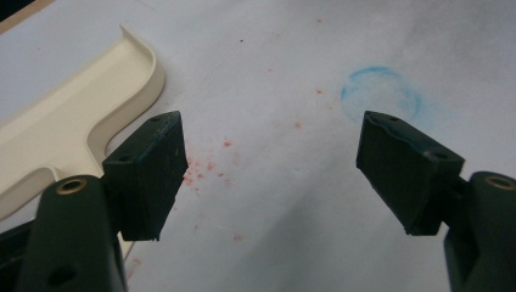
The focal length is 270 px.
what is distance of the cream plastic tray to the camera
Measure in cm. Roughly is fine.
20 centimeters
